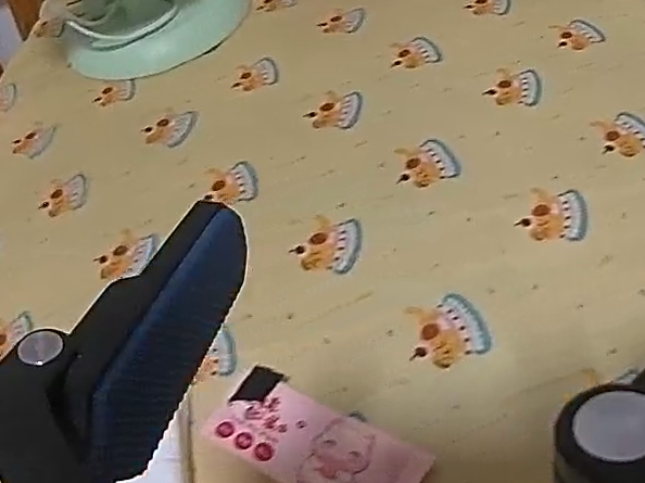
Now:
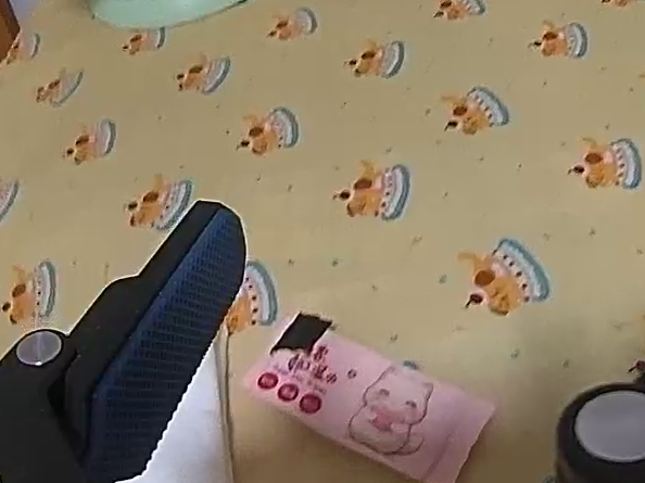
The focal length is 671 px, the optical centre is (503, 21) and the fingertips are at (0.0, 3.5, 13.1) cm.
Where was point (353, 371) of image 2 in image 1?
[302, 422]
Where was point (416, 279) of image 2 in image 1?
[364, 333]
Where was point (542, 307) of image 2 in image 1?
[483, 361]
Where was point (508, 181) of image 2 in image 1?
[456, 235]
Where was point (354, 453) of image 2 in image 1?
out of view
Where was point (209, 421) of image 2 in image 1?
[173, 466]
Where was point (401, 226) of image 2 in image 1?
[352, 280]
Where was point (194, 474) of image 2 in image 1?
out of view
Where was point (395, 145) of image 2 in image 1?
[349, 199]
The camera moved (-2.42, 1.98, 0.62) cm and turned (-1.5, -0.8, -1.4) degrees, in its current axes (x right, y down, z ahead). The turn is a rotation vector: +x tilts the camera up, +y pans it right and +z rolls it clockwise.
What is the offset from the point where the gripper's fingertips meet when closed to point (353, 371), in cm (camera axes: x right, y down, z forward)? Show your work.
In image 1: (302, 422)
Lens distortion: too large to triangulate
Depth by eye ~ 22.0 cm
Right of the camera ~ -5.6 cm
Down from the camera ~ 13.0 cm
Offset = (right, down, depth) - fingertips = (-5.6, 13.0, 22.0) - (0.0, 3.5, 13.1) = (-5.6, 9.5, 8.9) cm
Would the fingertips close on that exact spot? no
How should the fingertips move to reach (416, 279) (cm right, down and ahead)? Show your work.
In image 1: (364, 333)
Lens distortion: too large to triangulate
Depth by eye ~ 27.0 cm
Right of the camera ~ -3.7 cm
Down from the camera ~ 11.0 cm
Offset = (right, down, depth) - fingertips = (-3.7, 11.0, 27.0) - (0.0, 3.5, 13.1) = (-3.7, 7.5, 13.9) cm
Would the fingertips close on that exact spot? no
